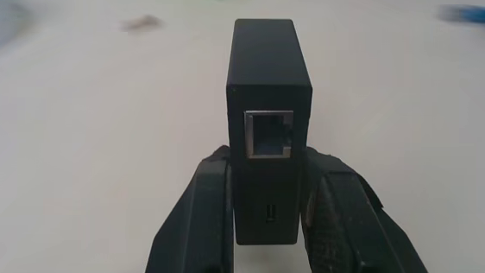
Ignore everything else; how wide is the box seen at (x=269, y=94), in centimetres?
About 1.9 cm.

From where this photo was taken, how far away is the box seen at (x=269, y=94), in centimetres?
Close to 7.8 cm.

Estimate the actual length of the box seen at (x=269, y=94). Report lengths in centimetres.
Approximately 7.0 cm.

